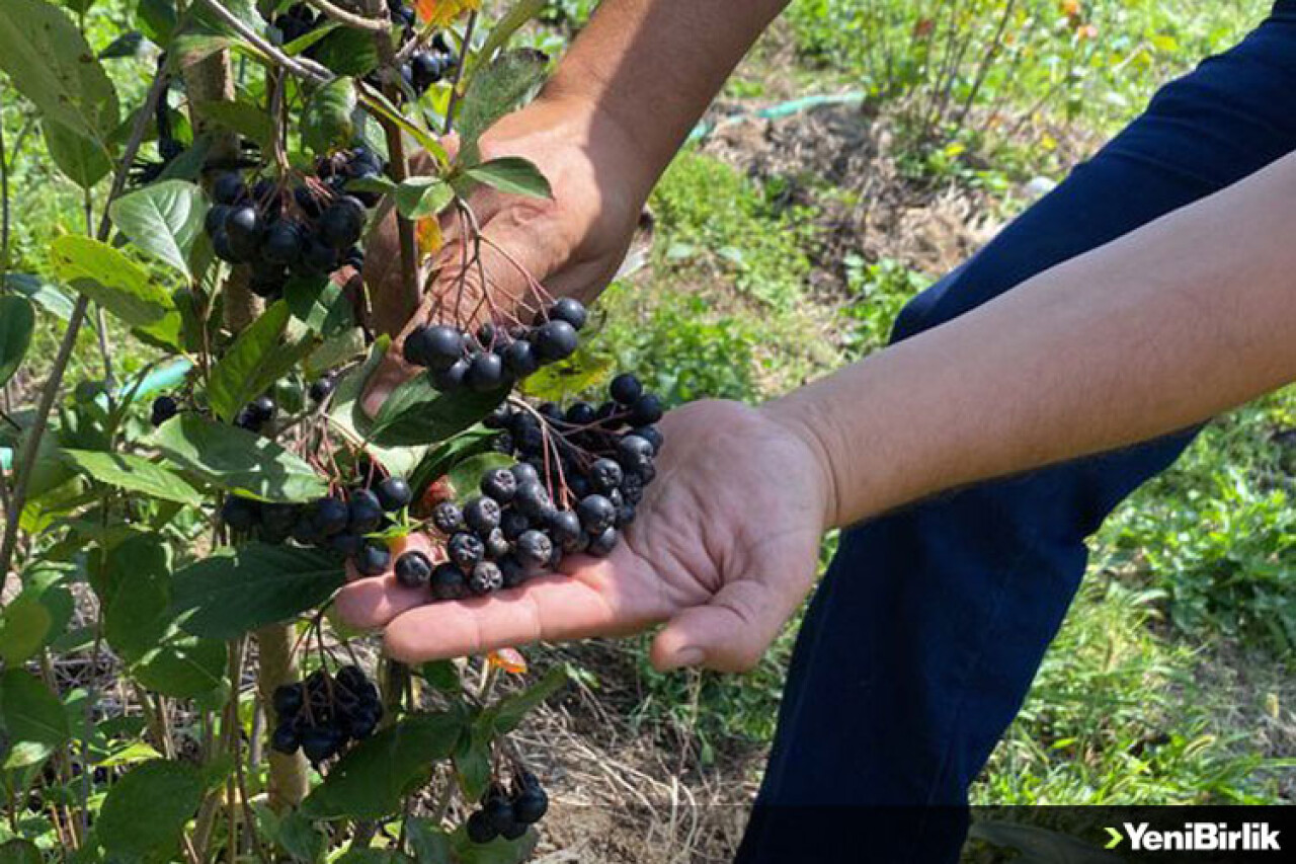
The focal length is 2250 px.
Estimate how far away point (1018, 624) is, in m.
1.07
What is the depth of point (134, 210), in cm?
74.6
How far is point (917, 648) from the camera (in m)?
1.07
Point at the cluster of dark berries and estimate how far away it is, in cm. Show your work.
Location: (546, 494)
Edge pixels: (406, 585), (660, 406)
Span in the image = sqrt((660 - 406)^2 + (585 - 406)^2) = 311 px
Actual span ≈ 11.0 cm
Distance from the camera = focal length * actual span / span in the image = 2250 * 11.0 / 311 = 79.6 cm
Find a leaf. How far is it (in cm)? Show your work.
Location: (237, 460)
Edge pixels: (157, 430), (325, 492)
Span in the image = sqrt((325 - 157)^2 + (492 - 430)^2) = 179 px
Actual span ≈ 5.7 cm
Distance from the camera = focal length * actual span / span in the image = 2250 * 5.7 / 179 = 71.6 cm
